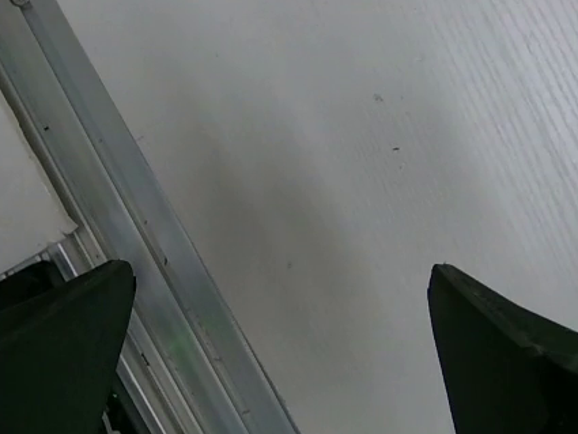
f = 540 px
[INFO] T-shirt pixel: not in view
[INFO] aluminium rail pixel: x=131, y=223
